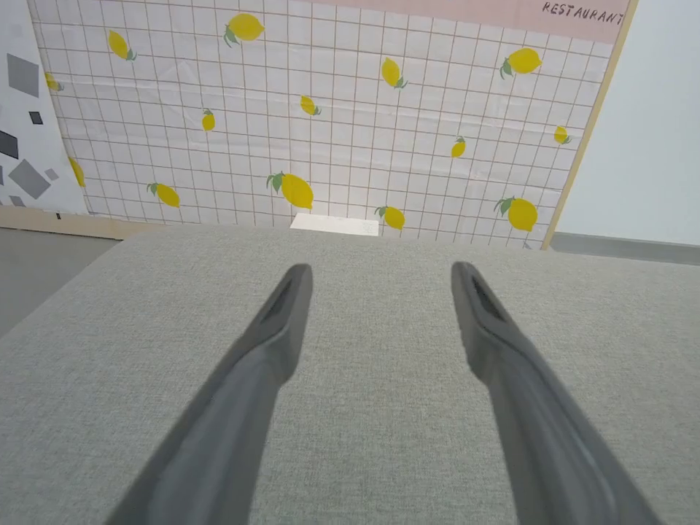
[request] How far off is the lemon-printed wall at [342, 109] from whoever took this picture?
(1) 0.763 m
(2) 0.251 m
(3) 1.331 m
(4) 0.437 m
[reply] 1
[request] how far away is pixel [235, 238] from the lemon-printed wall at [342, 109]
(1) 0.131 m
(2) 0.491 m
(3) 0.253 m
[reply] 2
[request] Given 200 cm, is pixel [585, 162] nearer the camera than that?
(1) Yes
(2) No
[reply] 1
